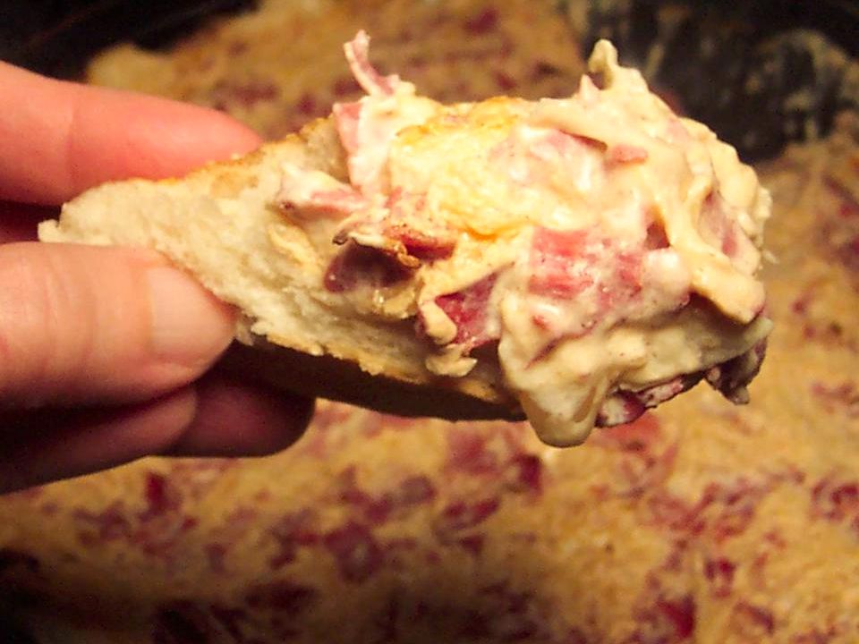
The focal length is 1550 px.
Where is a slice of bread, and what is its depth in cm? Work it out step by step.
Pixel: (474, 252)
Opposite edges: (39, 231), (759, 268)
Apparent size = sqrt((759 - 39)**2 + (268 - 231)**2) = 721 px
Real size ~ 9.3 cm
Depth = focal length * real size / apparent size = 1550 * 9.3 / 721 = 20.0 cm
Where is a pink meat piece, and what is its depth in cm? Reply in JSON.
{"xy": [470, 312], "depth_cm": 19.5}
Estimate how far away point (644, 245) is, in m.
0.20
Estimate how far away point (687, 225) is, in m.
0.20
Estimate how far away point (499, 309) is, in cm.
19.4
